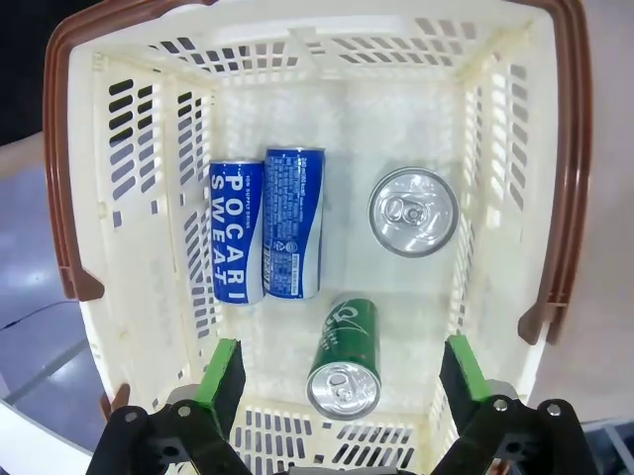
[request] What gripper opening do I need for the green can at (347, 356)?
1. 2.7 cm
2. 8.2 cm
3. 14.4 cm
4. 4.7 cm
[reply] 4
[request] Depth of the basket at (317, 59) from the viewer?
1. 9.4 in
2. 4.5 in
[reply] 1
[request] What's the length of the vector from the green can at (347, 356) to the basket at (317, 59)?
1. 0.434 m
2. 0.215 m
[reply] 2
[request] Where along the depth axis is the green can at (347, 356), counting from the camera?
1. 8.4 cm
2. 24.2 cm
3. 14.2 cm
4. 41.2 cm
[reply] 2
